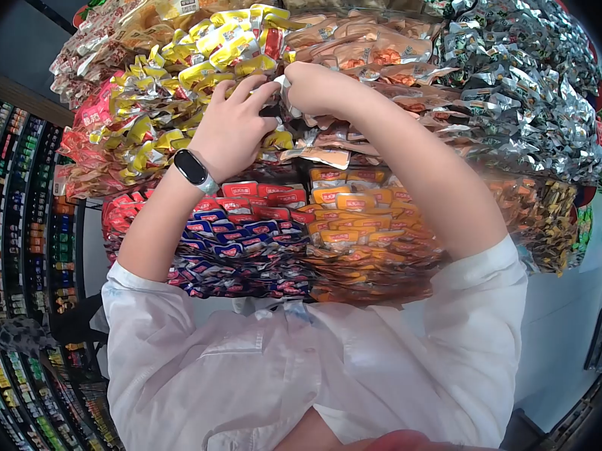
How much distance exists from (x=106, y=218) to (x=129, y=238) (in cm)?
42.8

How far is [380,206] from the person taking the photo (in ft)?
1.36

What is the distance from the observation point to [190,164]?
0.21 meters

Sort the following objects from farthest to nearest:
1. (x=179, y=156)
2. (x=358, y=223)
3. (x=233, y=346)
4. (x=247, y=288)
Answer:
(x=247, y=288), (x=358, y=223), (x=233, y=346), (x=179, y=156)

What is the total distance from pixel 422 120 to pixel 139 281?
44.5cm

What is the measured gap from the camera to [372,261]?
0.44 m

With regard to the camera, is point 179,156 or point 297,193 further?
point 297,193

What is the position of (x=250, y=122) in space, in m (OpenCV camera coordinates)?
(-0.056, -0.117, 0.239)

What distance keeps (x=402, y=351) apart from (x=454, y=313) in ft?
0.22

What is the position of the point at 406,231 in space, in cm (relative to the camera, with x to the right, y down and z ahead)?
(19.9, 1.0, 40.3)

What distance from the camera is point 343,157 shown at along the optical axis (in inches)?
10.72

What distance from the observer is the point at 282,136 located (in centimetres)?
31.4

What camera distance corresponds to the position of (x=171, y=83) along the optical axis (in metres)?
0.28

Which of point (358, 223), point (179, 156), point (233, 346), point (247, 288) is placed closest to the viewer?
point (179, 156)

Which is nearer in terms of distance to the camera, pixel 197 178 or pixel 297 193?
pixel 197 178

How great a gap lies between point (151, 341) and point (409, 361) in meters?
0.29

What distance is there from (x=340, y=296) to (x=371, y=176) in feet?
0.78

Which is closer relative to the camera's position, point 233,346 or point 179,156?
point 179,156

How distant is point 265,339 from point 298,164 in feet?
0.96

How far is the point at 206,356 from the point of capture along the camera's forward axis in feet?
0.71

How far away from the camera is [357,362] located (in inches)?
8.20

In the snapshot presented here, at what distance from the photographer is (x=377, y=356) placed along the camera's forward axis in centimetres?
20.8

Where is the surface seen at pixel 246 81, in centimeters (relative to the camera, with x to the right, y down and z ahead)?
(-6.6, -18.3, 24.6)
